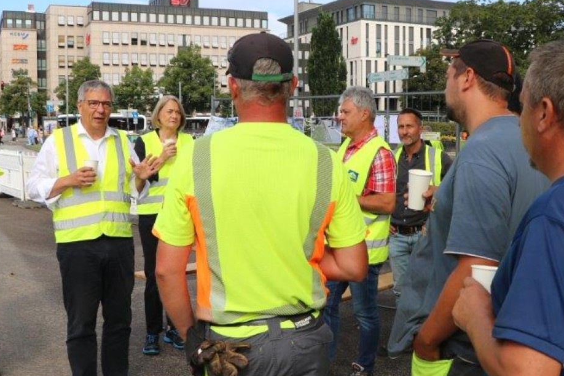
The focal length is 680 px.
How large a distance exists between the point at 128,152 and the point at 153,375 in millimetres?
1758

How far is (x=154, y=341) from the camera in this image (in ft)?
19.5

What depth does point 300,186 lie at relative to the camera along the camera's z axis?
241 cm

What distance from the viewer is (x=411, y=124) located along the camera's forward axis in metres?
6.20

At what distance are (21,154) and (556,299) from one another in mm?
15933

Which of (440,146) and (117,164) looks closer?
(117,164)

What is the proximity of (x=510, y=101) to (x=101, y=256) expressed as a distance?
3080mm

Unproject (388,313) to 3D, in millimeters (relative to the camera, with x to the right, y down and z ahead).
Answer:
(1131, 1328, 7162)

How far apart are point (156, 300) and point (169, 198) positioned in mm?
3700

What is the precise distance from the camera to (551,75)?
161cm

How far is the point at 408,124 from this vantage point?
6.20 meters

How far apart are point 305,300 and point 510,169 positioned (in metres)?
0.86

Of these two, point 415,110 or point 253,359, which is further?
point 415,110

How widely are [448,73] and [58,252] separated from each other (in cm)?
318

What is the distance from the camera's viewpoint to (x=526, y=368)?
144 centimetres

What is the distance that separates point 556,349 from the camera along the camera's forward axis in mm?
1421

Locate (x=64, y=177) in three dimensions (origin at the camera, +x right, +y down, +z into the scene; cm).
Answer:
(-145, -7, 462)

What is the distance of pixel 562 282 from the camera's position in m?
1.43

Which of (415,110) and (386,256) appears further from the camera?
(415,110)

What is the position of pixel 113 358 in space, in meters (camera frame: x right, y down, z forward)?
(-1.20, 1.22, 4.94)

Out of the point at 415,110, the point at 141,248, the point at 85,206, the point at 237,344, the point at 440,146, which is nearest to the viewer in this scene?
the point at 237,344

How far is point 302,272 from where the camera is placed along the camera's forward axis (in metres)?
2.47

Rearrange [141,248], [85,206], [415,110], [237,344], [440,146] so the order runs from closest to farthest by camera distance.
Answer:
1. [237,344]
2. [85,206]
3. [415,110]
4. [440,146]
5. [141,248]
